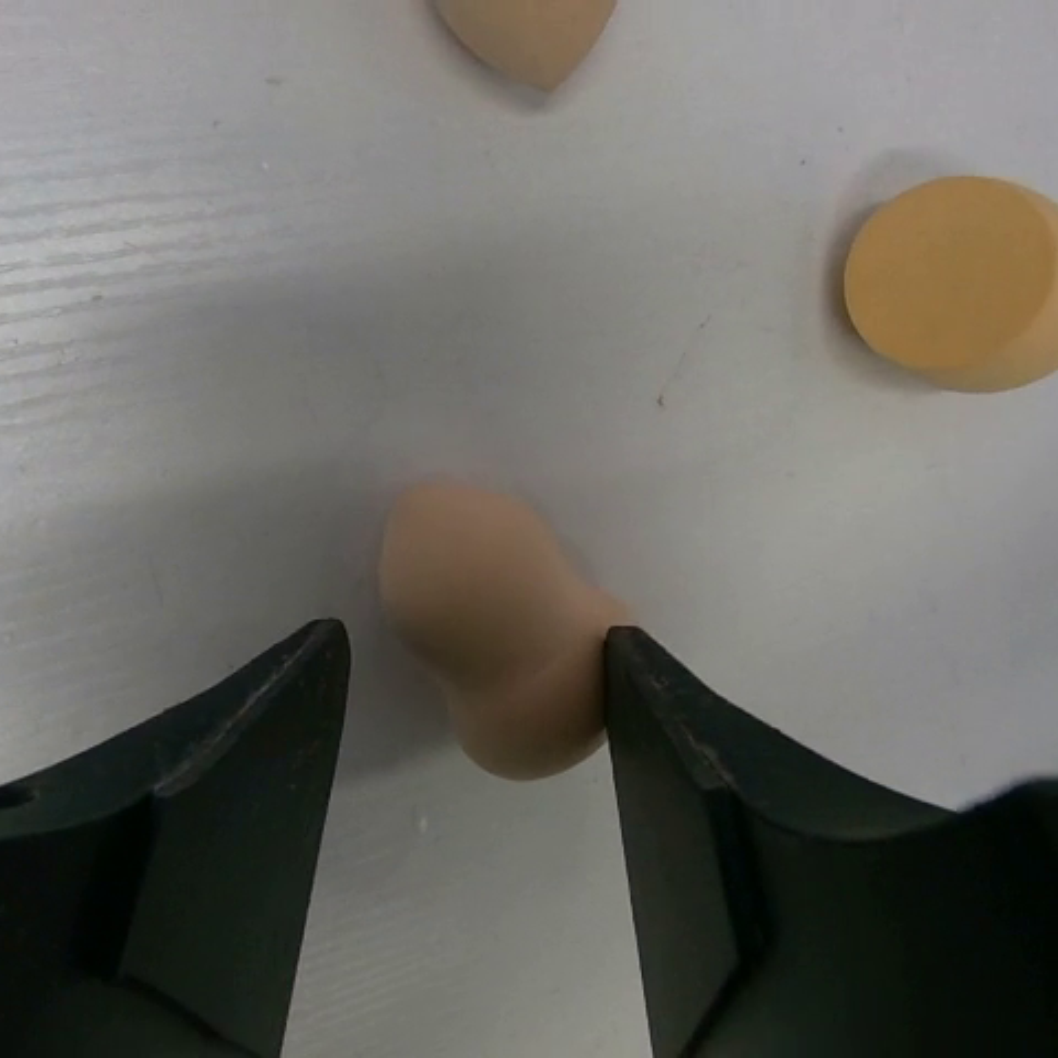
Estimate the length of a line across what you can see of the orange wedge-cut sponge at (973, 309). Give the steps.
Physical size ≈ 4.1 cm
Endpoints: (973, 177), (973, 391)
Size in the image = 391 - 177 = 214 px
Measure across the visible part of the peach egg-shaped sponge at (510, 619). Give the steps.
Physical size ≈ 5.6 cm
Endpoints: (432, 483), (588, 754)
Size in the image = √((588 - 432)² + (754 - 483)²) = 313 px
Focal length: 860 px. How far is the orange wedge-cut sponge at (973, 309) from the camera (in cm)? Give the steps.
Distance from the camera = focal length × physical size / size in the image = 860 × 4.1 / 214 = 16.5 cm
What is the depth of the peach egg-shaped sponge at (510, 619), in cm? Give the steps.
Distance from the camera = focal length × physical size / size in the image = 860 × 5.6 / 313 = 15.4 cm
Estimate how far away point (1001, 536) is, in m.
0.213
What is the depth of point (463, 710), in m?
0.146
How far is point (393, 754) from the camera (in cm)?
16.9
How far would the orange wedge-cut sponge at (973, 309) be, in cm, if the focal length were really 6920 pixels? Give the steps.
Distance from the camera = focal length × physical size / size in the image = 6920 × 4.1 / 214 = 132.6 cm
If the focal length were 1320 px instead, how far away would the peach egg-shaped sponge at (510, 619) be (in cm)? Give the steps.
Distance from the camera = focal length × physical size / size in the image = 1320 × 5.6 / 313 = 23.6 cm
